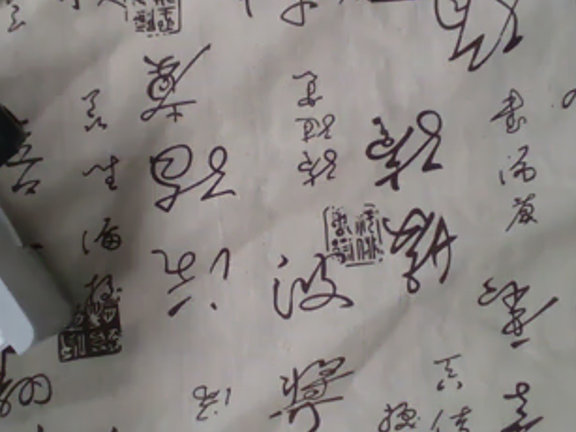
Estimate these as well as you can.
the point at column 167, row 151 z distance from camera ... 42 cm
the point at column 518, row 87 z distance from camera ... 43 cm
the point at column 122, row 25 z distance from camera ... 42 cm
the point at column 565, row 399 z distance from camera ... 43 cm
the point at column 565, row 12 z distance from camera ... 43 cm
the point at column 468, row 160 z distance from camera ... 43 cm
